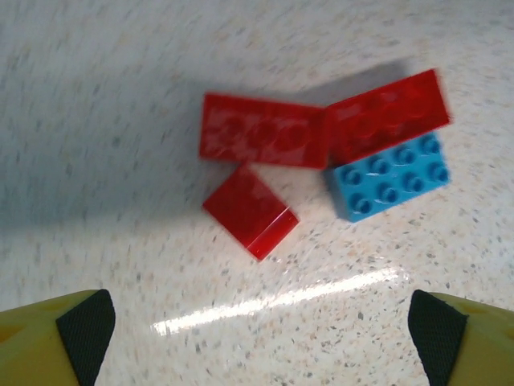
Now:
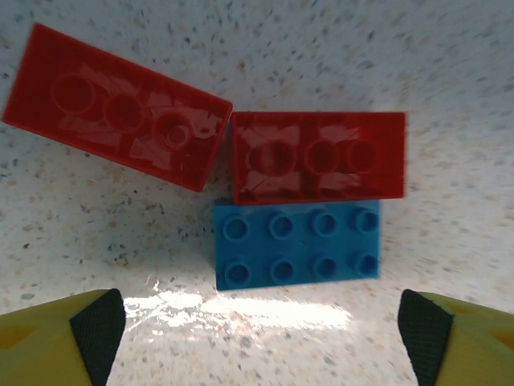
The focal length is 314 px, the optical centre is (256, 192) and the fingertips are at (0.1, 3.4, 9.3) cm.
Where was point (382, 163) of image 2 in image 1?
[429, 106]
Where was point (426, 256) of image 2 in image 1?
[474, 161]
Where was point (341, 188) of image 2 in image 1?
[408, 131]
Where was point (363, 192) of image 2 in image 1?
[422, 129]
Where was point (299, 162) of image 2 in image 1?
[377, 123]
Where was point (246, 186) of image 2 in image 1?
[350, 151]
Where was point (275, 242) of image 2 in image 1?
[380, 179]
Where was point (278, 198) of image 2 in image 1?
[371, 150]
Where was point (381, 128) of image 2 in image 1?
[421, 84]
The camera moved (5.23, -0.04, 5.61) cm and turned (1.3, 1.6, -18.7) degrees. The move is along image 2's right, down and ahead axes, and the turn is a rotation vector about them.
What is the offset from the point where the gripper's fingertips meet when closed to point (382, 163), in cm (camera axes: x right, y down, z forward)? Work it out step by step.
Same point in image 1: (429, 106)
Lens distortion: small
Without the rotation = (429, 106) rotated by (-1.3, -1.6, 18.7) degrees = (434, 172)
Shift in x = 434 - 382 = 52 px
Pixels from centre = 434 - 256 = 178 px
Depth = (focal length * move right - pixels from centre * move ahead) / shift = (314 * 5.23 - 178 * 5.61) / 52 = (1642.22 - 998.58) / 52 = 643.64 / 52 = 12.4 cm
Right of the camera = (x - centre x) * depth / focal length = (382 - 256) * 12.4 / 314 = 5.0 cm
Down from the camera = (y - centre y) * depth / focal length = (163 - 192) * 12.4 / 314 = -1.1 cm
Offset = (right, down, depth) - fingertips = (5.0, -1.1, 12.4) - (0.1, 3.4, 9.3) = (4.9, -4.5, 3.1) cm
Between the fingers? no
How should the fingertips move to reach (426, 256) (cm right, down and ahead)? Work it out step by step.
Same point in image 1: (474, 161)
Lens distortion: small
Without the rotation = (474, 161) rotated by (-1.3, -1.6, 18.7) degrees = (459, 237)
Shift in x = 459 - 426 = 33 px
Pixels from centre = 459 - 256 = 203 px
Depth = (focal length * move right - pixels from centre * move ahead) / shift = (314 * 5.23 - 203 * 5.61) / 33 = (1642.22 - 1138.83) / 33 = 503.39 / 33 = 15.3 cm
Right of the camera = (x - centre x) * depth / focal length = (426 - 256) * 15.3 / 314 = 8.3 cm
Down from the camera = (y - centre y) * depth / focal length = (256 - 192) * 15.3 / 314 = 3.1 cm
Offset = (right, down, depth) - fingertips = (8.3, 3.1, 15.3) - (0.1, 3.4, 9.3) = (8.2, -0.3, 6.0) cm
Between the fingers? no
